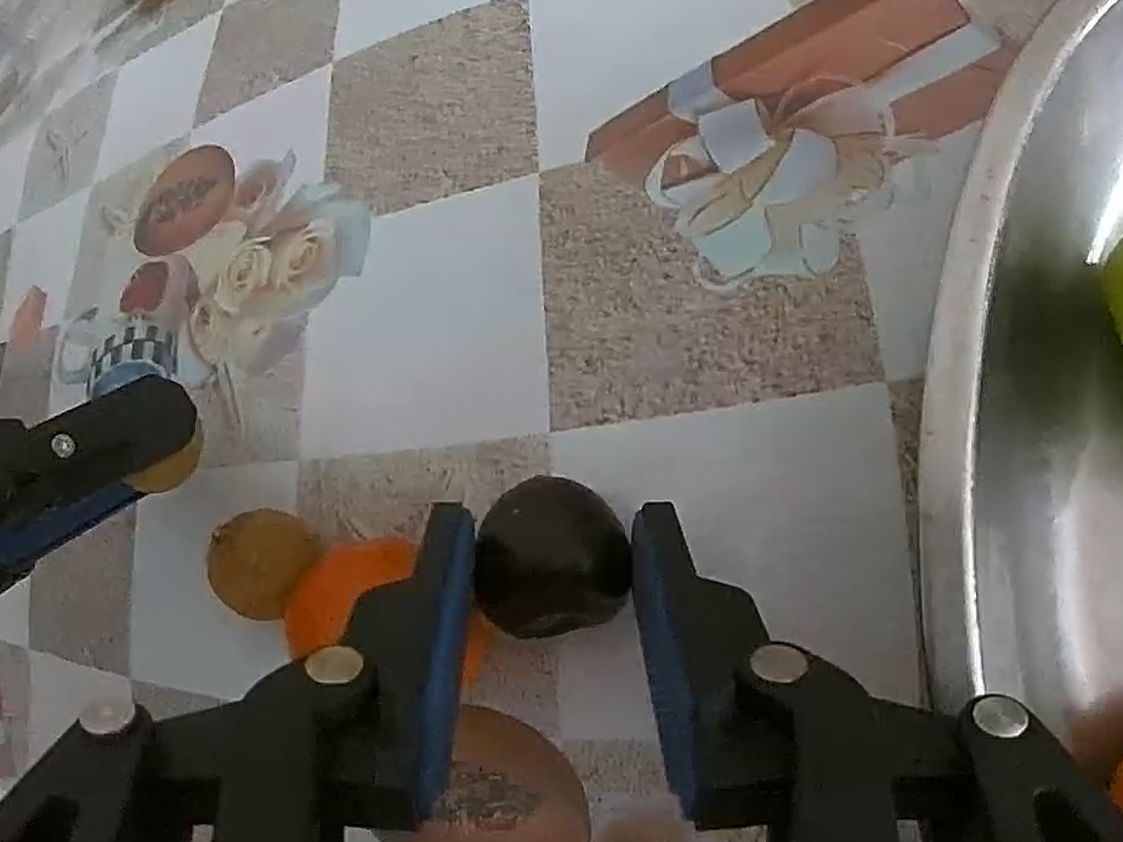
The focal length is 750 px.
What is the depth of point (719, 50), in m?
0.162
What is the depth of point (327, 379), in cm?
17.8
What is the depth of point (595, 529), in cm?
12.1
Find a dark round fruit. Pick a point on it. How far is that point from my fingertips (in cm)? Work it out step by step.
Where the fingertips would meet: pixel (549, 539), depth ≈ 12.9 cm
Dark round fruit: pixel (550, 564), depth ≈ 11.7 cm
Forward = object depth - fingertip depth = 11.7 - 12.9 = -1.2 cm
Right of the fingertips ≈ 0.0 cm
Down from the fingertips ≈ 0.1 cm
Total distance = sqrt(forward^2 + right^2 + down^2) = sqrt((-1.2)^2 + 0.0^2 + 0.1^2) = 1.2 cm
